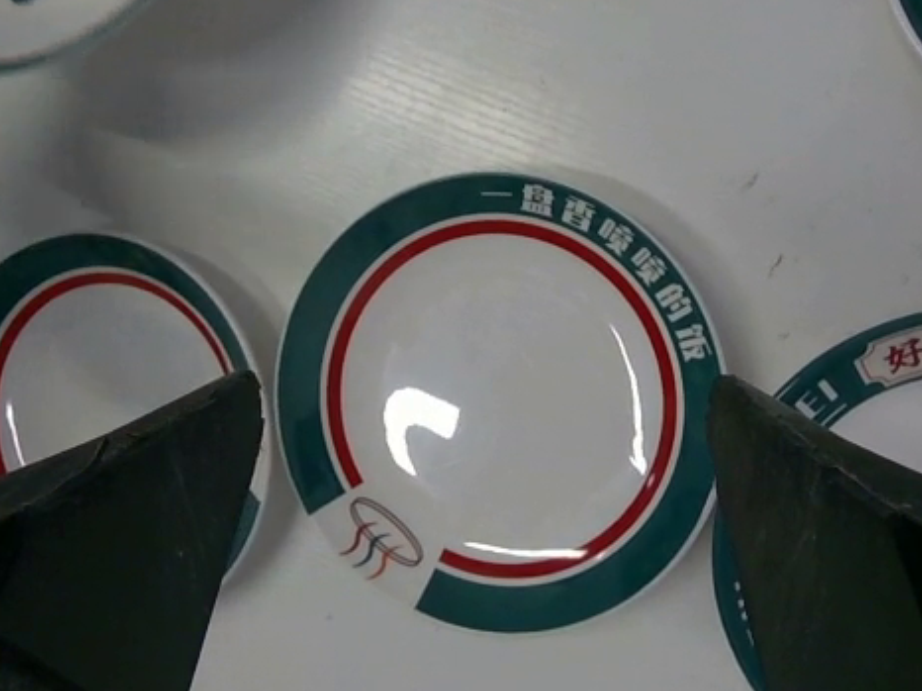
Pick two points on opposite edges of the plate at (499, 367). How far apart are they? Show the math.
Physical size ≈ 19.6 cm
Edge pixels: (481, 628), (513, 174)
Apparent size = √((513 - 481)² + (628 - 174)²) = 455 px
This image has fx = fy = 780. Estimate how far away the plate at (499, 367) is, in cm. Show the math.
Depth = focal length × physical size / apparent size = 780 × 19.6 / 455 = 33.6 cm
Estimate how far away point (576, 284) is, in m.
0.331
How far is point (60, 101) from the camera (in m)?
0.398
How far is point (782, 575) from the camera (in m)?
0.108
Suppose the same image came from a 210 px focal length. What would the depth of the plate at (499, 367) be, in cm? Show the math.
Depth = focal length × physical size / apparent size = 210 × 19.6 / 455 = 9.0 cm
